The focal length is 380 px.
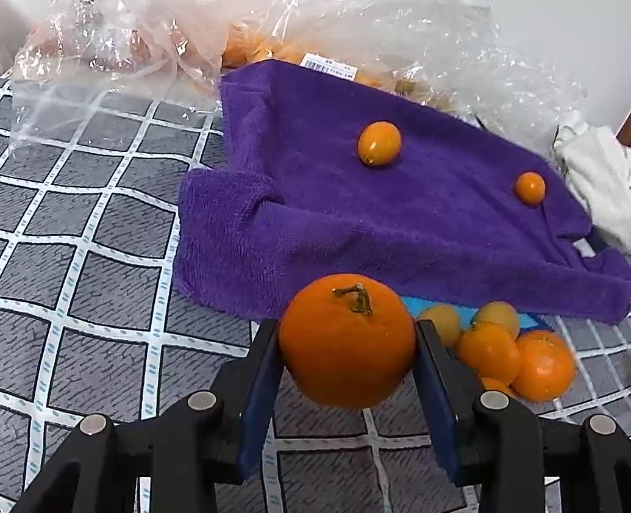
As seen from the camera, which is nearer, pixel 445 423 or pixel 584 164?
pixel 445 423

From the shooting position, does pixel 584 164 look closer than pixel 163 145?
No

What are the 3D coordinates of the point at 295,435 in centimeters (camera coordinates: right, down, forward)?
(-0.8, 6.6, 12.7)

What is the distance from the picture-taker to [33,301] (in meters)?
0.122

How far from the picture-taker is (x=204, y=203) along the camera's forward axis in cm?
14.9

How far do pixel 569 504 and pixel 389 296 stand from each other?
76 mm

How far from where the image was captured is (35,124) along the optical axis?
0.604 ft

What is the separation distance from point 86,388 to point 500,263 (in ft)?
0.670

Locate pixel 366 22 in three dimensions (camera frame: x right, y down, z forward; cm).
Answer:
(5.4, -26.7, 36.7)

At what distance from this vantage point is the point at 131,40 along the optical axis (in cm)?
23.3

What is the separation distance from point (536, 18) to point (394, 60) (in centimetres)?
25.9

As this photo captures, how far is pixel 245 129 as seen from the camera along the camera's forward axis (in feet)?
0.685

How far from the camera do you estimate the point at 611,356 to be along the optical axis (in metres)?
0.216

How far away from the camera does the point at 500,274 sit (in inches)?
7.58

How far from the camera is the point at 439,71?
395 millimetres

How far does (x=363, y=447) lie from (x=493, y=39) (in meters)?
0.500

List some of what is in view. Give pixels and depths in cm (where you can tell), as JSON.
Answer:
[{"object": "purple towel", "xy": [383, 212], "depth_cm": 24.1}, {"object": "stem", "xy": [360, 301], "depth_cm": 10.3}, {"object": "checked grey cover", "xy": [18, 267]}]

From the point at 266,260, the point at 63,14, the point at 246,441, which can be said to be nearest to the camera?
the point at 246,441
